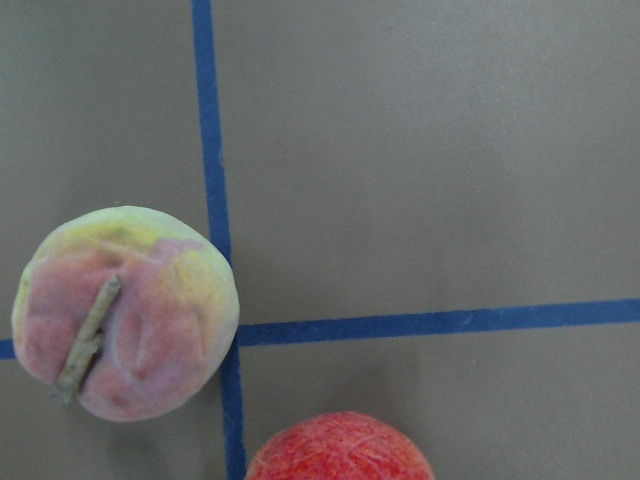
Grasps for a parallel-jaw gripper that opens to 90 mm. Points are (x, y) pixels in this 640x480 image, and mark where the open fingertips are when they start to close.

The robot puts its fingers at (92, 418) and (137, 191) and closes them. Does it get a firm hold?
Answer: Yes

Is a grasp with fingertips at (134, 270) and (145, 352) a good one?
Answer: No

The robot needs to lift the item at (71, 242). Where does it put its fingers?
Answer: [[122, 198], [158, 428]]

